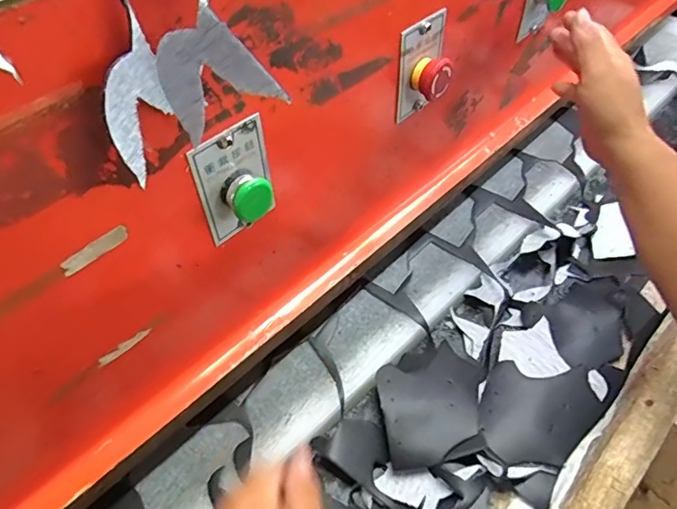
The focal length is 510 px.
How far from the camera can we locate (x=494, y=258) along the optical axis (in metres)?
0.603

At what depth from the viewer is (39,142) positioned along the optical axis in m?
0.253

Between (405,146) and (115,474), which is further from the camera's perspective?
(405,146)

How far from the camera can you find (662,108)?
0.825 meters

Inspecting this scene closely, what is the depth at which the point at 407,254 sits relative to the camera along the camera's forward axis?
61.5 centimetres

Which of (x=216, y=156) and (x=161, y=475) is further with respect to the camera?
(x=161, y=475)

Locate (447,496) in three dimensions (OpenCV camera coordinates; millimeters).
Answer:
(98, 216, 451)

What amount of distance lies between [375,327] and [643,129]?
311mm

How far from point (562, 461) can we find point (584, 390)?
77 mm

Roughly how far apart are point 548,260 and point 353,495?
14.22 inches

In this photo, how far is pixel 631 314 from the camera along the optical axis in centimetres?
56.0

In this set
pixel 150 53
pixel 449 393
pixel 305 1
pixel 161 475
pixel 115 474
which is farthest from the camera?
pixel 449 393

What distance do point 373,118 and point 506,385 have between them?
1.190ft

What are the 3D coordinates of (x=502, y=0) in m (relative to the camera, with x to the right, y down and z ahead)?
(0.164, -0.255, 0.507)

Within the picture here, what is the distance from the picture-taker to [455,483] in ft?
1.471

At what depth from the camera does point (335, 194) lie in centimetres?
71.8

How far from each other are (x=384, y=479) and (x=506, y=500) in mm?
109

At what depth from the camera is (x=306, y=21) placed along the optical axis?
0.336 m

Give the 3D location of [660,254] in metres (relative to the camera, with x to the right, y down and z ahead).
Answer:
(0.277, 0.000, 0.436)

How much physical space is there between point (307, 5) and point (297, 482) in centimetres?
31.2

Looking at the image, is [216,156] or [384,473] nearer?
[216,156]

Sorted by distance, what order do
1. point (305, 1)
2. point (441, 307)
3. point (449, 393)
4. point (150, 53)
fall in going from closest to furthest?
point (150, 53) < point (305, 1) < point (449, 393) < point (441, 307)

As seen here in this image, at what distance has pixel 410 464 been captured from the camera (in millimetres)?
475
